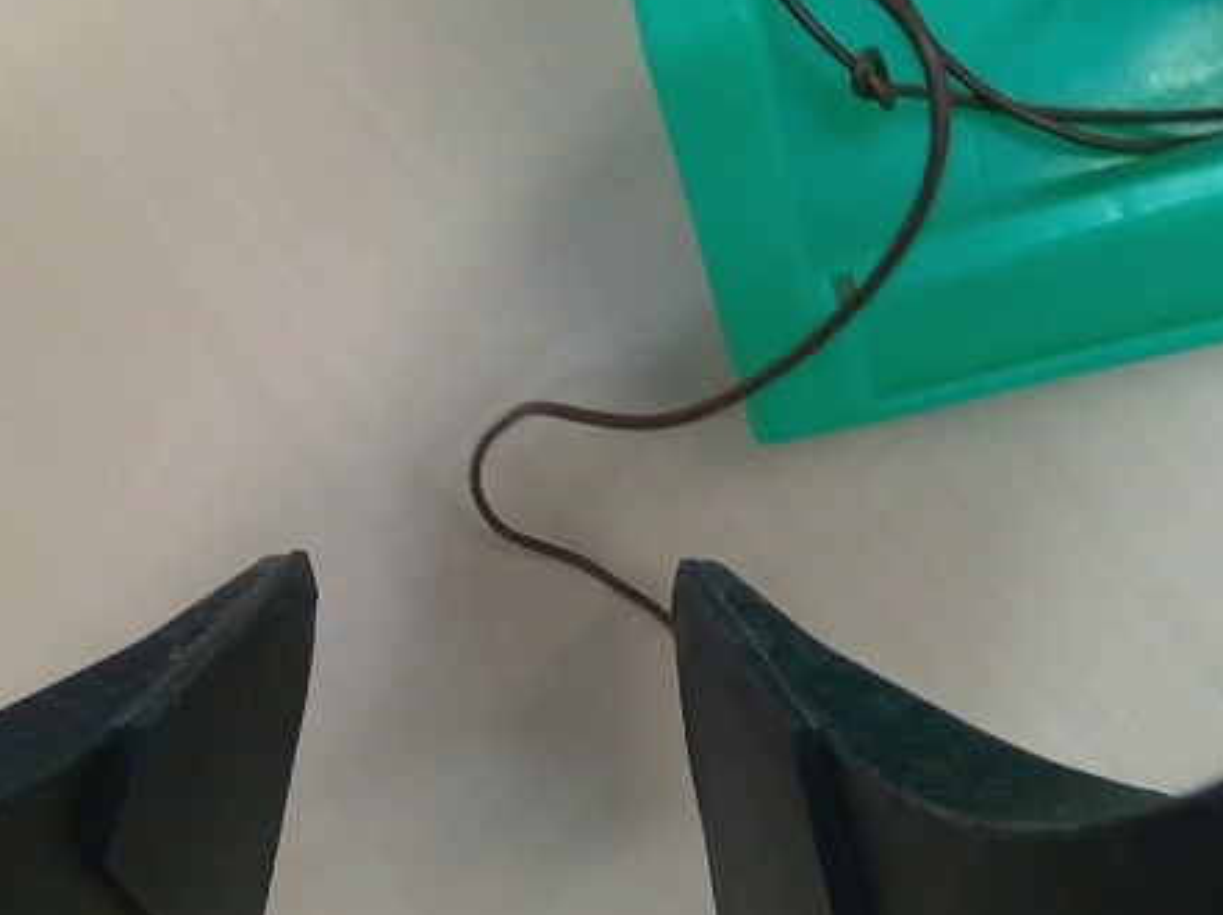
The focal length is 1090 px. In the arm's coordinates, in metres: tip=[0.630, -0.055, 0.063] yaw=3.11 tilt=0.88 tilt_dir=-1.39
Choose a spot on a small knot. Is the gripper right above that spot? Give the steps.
Small knot: at (872, 81)
Spot straight below the gripper: (546, 549)
Gap right in the picture ≈ 0.051 m
Gap up in the picture ≈ 0.070 m
Picture right, in the arm's axes = (cos(yaw), sin(yaw)) = (cos(3.11), sin(3.11)) = (-1.000, 0.032)
Picture up, in the arm's axes = (-sin(yaw), cos(yaw)) = (-0.032, -1.000)
Move = gap right * picture right + gap up * picture up = 0.051 * (-1.000, 0.032) + 0.070 * (-0.032, -1.000) = (-0.053, -0.068) m
Goal = tip + move = (0.630, -0.055) + (-0.053, -0.068) = (0.577, -0.123) m
Distance to move = sqrt((-0.053)^2 + (-0.068)^2) = 0.086 m
Lined up (within 0.02 m)? 0.086 >= 0.02, so no
